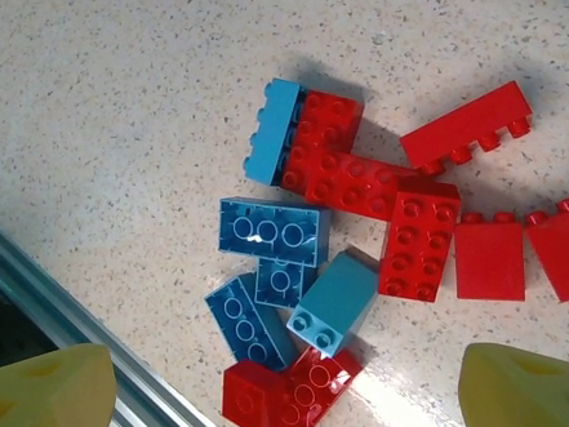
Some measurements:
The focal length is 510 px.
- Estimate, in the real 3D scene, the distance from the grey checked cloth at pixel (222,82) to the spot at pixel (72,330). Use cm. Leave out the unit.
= Not found
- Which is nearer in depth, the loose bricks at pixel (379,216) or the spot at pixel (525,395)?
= spot at pixel (525,395)
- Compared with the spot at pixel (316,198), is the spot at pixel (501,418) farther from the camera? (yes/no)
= No
